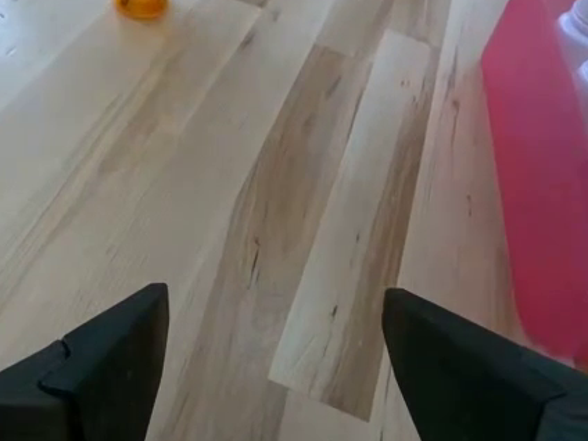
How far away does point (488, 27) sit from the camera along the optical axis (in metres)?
0.385

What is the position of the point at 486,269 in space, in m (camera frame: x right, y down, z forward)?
(0.097, 0.025, 0.241)

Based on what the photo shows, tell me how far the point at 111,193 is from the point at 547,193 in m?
0.207

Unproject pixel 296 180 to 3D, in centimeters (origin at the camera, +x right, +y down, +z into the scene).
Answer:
(0.0, -2.1, 24.4)

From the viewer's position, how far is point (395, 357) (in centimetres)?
10.2

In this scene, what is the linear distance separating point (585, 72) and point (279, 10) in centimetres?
19.6

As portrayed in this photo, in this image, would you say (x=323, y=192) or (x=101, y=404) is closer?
(x=101, y=404)

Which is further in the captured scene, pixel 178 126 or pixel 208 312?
pixel 178 126

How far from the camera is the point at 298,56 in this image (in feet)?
1.003

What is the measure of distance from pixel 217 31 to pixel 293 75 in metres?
0.062

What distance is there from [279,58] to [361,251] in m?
0.148

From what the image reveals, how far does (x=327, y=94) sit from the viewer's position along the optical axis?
0.290 meters

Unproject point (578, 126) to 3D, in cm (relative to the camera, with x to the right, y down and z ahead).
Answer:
(12.4, -4.1, 21.2)

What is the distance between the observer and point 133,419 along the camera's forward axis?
0.077 metres

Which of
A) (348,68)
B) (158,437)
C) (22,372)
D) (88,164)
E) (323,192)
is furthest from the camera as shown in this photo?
(348,68)

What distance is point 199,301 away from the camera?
192 mm

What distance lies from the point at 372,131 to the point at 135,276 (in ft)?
0.549

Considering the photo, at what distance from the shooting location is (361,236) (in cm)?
23.4

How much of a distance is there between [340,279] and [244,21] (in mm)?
201

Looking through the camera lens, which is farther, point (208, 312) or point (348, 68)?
point (348, 68)

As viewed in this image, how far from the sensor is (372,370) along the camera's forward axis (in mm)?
195

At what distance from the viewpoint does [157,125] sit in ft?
0.794

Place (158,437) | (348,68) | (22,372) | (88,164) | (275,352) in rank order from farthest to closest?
(348,68)
(88,164)
(275,352)
(158,437)
(22,372)
